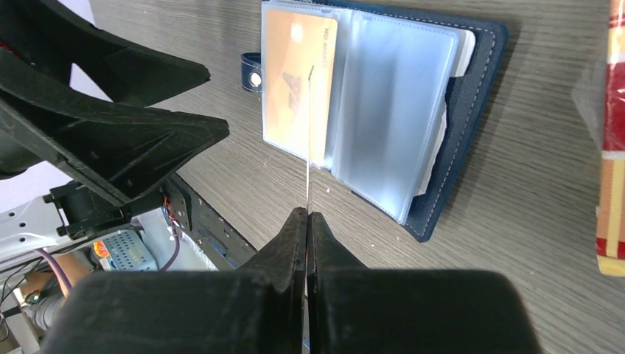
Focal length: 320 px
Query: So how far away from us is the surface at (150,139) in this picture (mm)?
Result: 195 mm
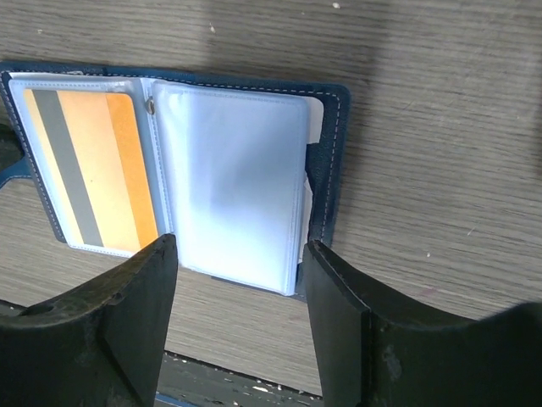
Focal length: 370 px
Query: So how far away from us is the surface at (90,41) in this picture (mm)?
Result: 147 mm
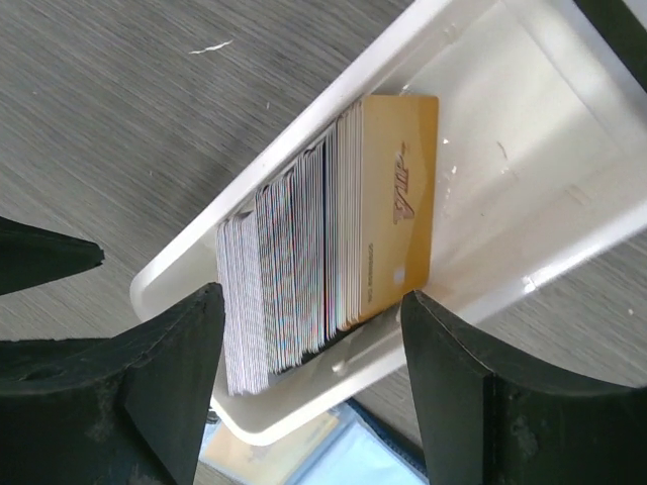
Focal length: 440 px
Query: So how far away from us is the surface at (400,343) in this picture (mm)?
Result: 168 mm
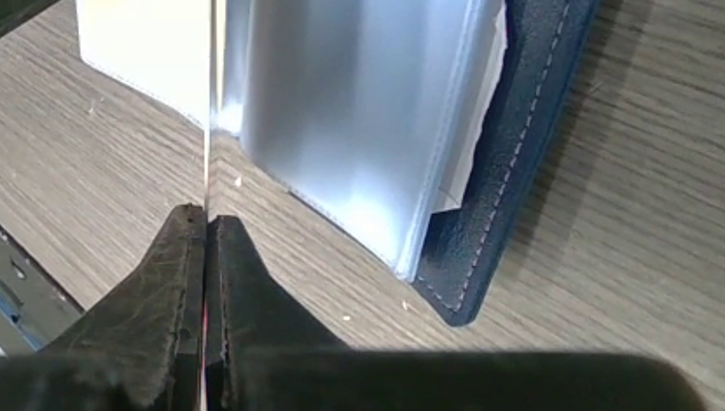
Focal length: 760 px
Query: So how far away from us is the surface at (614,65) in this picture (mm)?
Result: 138 mm
